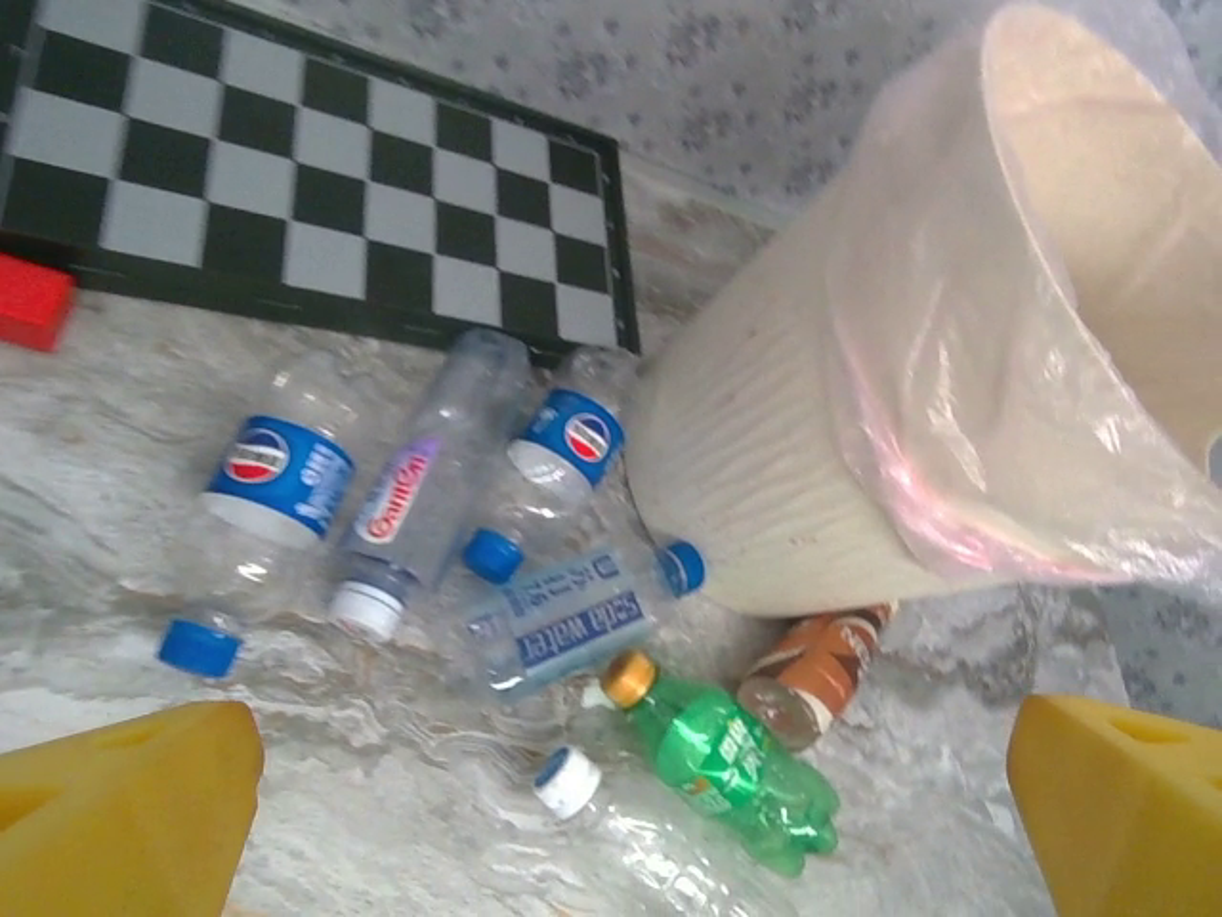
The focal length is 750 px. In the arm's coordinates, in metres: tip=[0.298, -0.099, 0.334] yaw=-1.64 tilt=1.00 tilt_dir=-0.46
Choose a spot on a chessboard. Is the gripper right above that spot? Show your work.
Chessboard: at (214, 157)
Going straight down, the gripper lands at: (277, 795)
Offset right in the picture ≈ -0.093 m
Offset up in the picture ≈ 0.303 m
Picture right, in the arm's axes = (cos(yaw), sin(yaw)) = (cos(-1.64), sin(-1.64)) = (-0.069, -0.998)
Picture up, in the arm's axes = (-sin(yaw), cos(yaw)) = (0.998, -0.069)
Move = offset right * picture right + offset up * picture up = -0.093 * (-0.069, -0.998) + 0.303 * (0.998, -0.069) = (0.309, 0.072) m
Goal = tip + move = (0.298, -0.099) + (0.309, 0.072) = (0.607, -0.027) m
Length of the move = sqrt(0.309^2 + 0.072^2) = 0.317 m
Lined up (within 0.02 m)? 0.317 >= 0.02, so no
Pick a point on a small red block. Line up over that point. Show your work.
Small red block: at (35, 295)
Going straight down, the gripper lands at: (277, 795)
Offset right in the picture ≈ -0.144 m
Offset up in the picture ≈ 0.204 m
Picture right, in the arm's axes = (cos(yaw), sin(yaw)) = (cos(-1.64), sin(-1.64)) = (-0.069, -0.998)
Picture up, in the arm's axes = (-sin(yaw), cos(yaw)) = (0.998, -0.069)
Move = offset right * picture right + offset up * picture up = -0.144 * (-0.069, -0.998) + 0.204 * (0.998, -0.069) = (0.214, 0.130) m
Goal = tip + move = (0.298, -0.099) + (0.214, 0.130) = (0.512, 0.031) m
Length of the move = sqrt(0.214^2 + 0.130^2) = 0.250 m
Lined up to begin with (within 0.02 m)? 0.250 >= 0.02, so no
